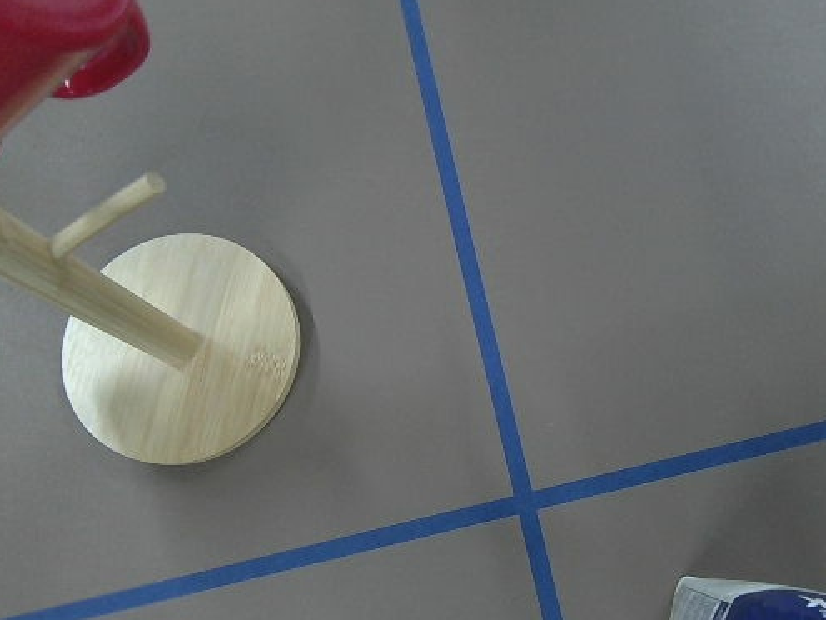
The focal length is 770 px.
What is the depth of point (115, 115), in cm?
45.7
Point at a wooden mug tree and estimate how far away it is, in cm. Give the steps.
Location: (180, 355)
Edges: (61, 358), (247, 250)
Apparent span = sqrt((247 - 61)^2 + (358 - 250)^2) = 215 px
Real span: about 11.5 cm
Distance from the camera = focal length * real span / apparent span = 770 * 11.5 / 215 = 41.2 cm
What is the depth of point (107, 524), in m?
0.412
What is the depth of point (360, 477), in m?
0.416
